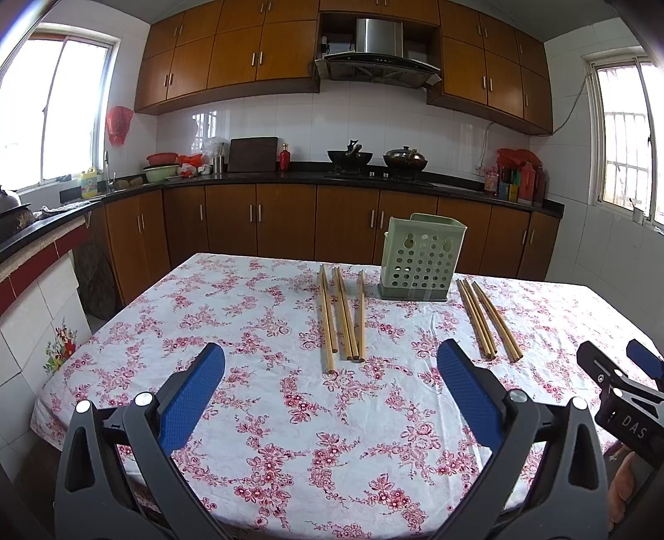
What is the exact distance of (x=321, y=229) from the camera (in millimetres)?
1584

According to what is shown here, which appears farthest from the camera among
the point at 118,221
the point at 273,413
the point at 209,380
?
the point at 118,221

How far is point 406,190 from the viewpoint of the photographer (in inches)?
57.47

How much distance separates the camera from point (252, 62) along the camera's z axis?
4.326 feet

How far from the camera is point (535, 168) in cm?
150.6

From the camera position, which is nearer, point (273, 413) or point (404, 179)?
point (273, 413)

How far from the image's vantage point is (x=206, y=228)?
1607 millimetres

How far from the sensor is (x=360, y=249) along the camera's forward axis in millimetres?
1621

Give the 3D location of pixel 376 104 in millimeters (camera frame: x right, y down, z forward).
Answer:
(362, -1336, 1739)

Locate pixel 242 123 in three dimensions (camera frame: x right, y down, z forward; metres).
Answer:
(-0.764, -1.251, 1.840)

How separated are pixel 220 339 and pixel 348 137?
195.0cm

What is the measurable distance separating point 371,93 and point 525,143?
5.114ft

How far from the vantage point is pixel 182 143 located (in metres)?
1.906

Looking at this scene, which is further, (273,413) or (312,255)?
(312,255)

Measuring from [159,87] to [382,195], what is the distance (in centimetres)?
205.9

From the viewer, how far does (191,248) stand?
1.671m

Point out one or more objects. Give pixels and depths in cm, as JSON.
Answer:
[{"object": "pale green perforated utensil holder", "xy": [421, 257], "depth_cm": 40.4}]

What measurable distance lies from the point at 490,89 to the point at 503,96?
0.123m
